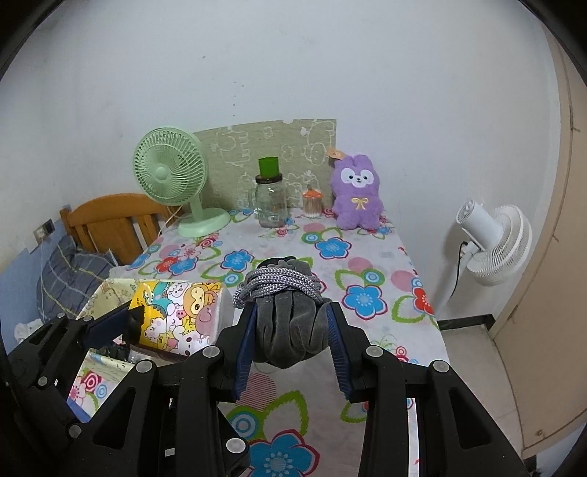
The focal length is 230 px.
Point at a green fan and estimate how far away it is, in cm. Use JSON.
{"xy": [170, 166], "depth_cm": 45.4}
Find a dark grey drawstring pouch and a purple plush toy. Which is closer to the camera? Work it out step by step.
Dark grey drawstring pouch: at (292, 325), depth ~ 10.8 cm
Purple plush toy: at (357, 206), depth ~ 55.6 cm
Depths: 10.8 < 55.6
Closer to the camera: dark grey drawstring pouch
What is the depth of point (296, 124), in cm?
58.8
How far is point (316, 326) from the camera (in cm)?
10.9
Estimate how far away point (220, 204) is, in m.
0.755
